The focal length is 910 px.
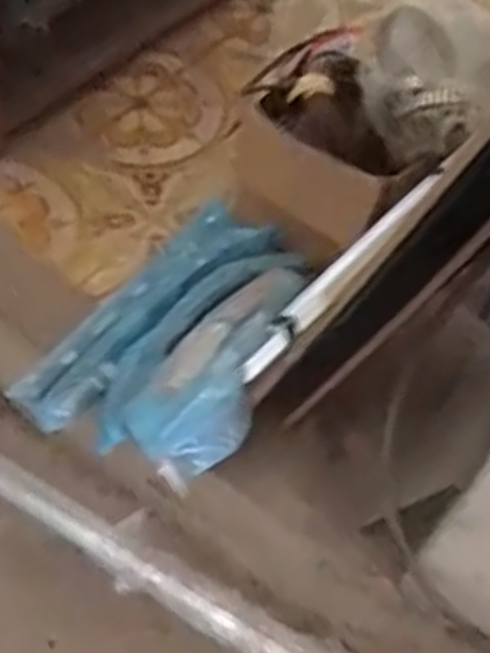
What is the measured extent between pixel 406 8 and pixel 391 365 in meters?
0.491

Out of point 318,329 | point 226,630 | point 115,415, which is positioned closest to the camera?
point 318,329

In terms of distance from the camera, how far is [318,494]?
4.282 ft

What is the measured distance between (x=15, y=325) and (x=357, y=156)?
0.654 metres

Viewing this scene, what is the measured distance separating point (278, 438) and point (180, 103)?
73.9cm

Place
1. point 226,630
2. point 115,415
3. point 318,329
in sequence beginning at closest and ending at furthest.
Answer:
point 318,329, point 226,630, point 115,415

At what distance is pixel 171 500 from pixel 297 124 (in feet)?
1.975

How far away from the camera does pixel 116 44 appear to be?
1574 millimetres

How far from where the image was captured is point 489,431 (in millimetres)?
1093

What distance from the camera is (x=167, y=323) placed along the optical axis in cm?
134.7

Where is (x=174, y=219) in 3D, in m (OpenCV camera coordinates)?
(-0.121, -0.182, 1.553)

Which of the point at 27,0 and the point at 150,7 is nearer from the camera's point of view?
the point at 27,0

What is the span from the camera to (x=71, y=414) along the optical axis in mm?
1272

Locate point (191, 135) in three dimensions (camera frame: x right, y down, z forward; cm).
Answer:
(-10.3, -36.4, 174.4)

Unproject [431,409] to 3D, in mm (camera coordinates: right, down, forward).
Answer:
(275, 123, 1372)

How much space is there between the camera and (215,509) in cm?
140.5

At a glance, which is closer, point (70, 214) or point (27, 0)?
point (27, 0)

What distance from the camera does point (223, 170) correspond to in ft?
4.992

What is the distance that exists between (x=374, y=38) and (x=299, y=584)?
0.813 m

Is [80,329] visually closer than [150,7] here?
Yes

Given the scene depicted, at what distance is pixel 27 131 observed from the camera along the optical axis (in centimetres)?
161.0

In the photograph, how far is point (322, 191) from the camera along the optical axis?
1415 millimetres

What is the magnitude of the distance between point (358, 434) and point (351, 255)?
1.065 ft
